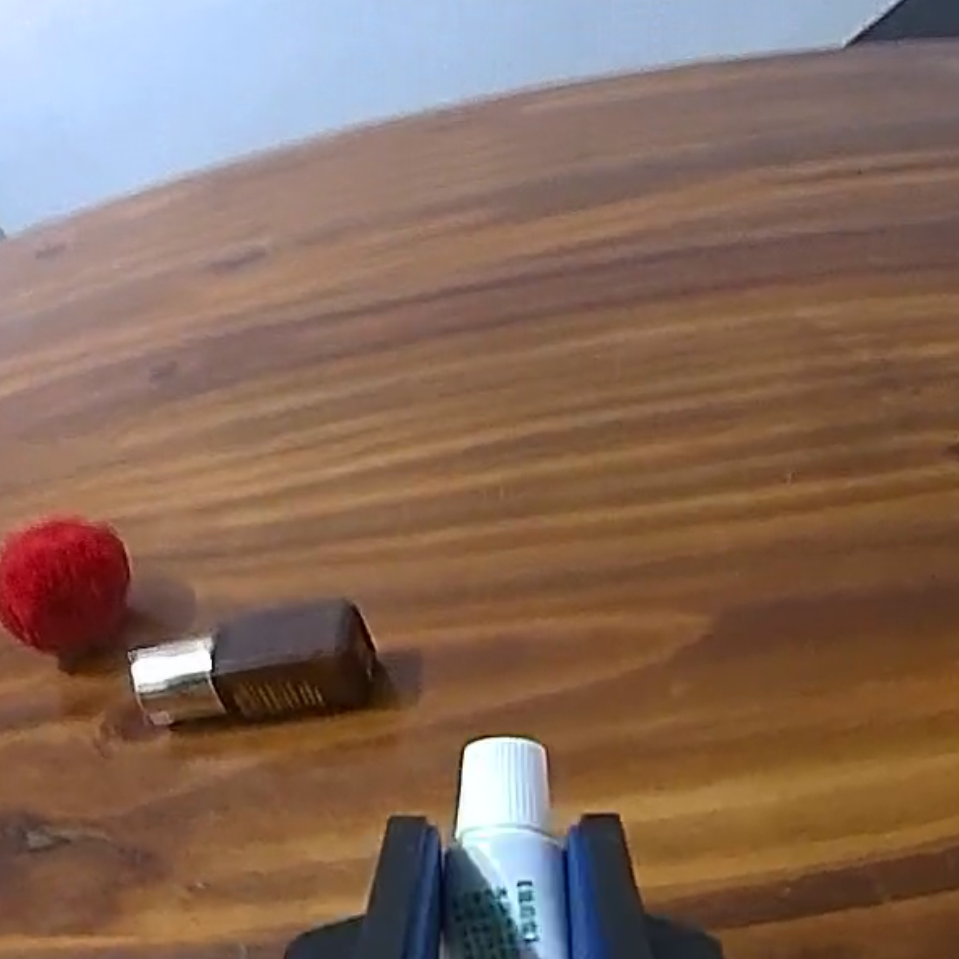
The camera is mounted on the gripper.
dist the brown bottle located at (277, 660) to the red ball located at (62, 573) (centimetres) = 7.7
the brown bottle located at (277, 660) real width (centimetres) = 2.6
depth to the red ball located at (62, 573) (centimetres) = 25.7
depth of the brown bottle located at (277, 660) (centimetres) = 22.9
